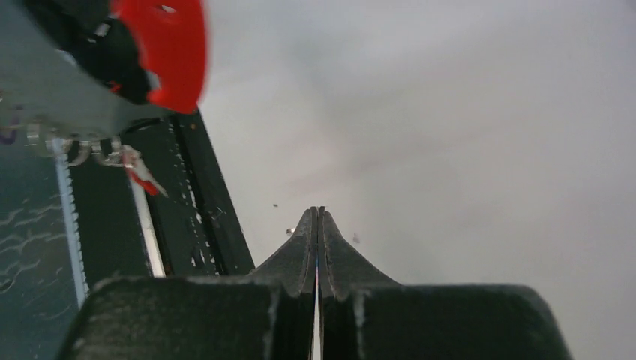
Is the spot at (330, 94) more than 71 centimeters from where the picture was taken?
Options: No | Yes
No

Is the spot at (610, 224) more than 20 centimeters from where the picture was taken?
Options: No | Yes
Yes

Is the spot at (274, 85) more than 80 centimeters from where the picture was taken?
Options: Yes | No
No

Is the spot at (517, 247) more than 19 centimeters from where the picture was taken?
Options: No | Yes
Yes

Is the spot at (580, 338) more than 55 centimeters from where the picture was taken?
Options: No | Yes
No

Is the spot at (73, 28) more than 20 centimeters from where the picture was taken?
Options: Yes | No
Yes

